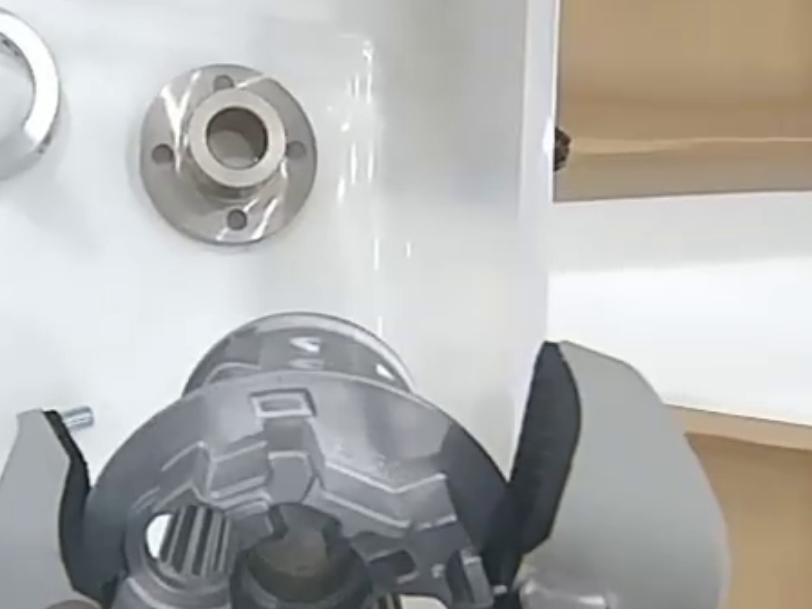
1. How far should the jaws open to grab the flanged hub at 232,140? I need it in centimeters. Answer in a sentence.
To fit around the flanged hub at 232,140, the fingers should spread 5.7 cm.
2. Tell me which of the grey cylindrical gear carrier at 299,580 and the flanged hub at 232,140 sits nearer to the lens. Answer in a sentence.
Comparing how far the grey cylindrical gear carrier at 299,580 and the flanged hub at 232,140 are from the camera, the nearer is the grey cylindrical gear carrier.
